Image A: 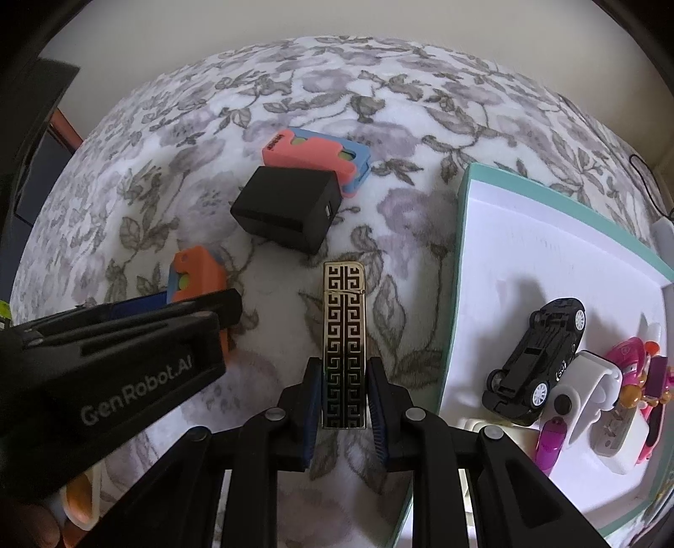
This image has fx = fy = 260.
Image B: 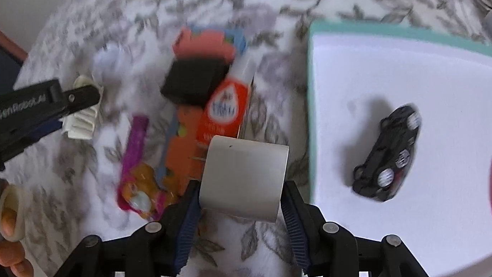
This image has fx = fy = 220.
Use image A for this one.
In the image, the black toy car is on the right.
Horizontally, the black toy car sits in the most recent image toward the right.
